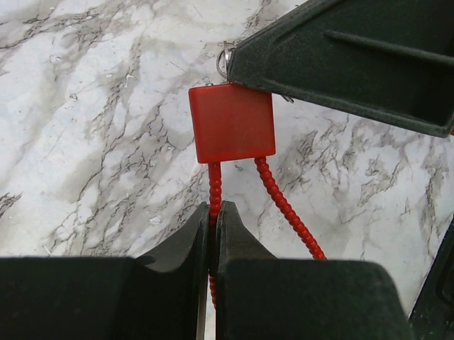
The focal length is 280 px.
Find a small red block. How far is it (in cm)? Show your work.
Pixel: (232, 113)
Edge pixels: (193, 126), (273, 116)
Span in pixels = √((273 - 193)² + (126 - 116)²) = 81 px
True span ≈ 3.2 cm
Depth = focal length × true span / span in pixels = 280 × 3.2 / 81 = 11.1 cm
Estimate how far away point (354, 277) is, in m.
0.033
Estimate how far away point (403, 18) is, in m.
0.094
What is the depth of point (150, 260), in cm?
7.3
